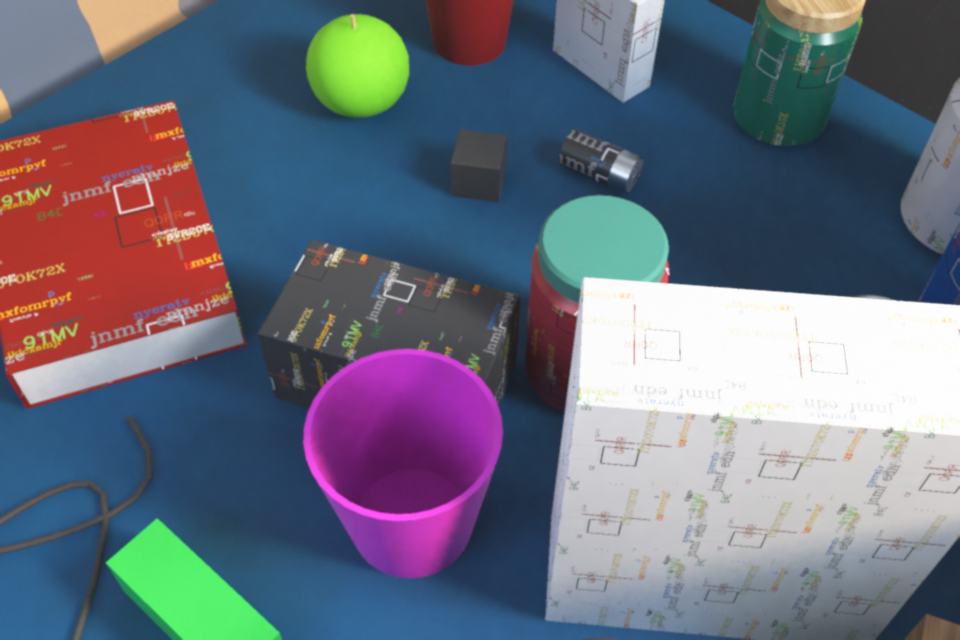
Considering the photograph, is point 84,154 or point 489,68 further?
point 489,68

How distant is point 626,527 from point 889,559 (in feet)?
0.366

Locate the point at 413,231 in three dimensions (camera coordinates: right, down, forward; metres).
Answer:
(-0.043, -0.057, 0.702)

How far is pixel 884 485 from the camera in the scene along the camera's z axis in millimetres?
410

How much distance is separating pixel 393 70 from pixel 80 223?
223mm

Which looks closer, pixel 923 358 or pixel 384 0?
pixel 923 358

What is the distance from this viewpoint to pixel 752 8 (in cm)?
106.1

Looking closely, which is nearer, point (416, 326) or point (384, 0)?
point (416, 326)

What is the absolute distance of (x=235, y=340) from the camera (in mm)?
643

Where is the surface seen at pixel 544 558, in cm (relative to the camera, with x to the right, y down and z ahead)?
(3.4, 12.4, 56.7)

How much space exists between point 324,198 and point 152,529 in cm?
26.4

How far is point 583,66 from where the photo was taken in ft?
2.589

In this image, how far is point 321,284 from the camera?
0.593 meters

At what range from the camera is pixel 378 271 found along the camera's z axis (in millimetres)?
599

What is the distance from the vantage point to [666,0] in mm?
846

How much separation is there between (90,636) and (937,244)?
54.0cm

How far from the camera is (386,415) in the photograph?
559 millimetres
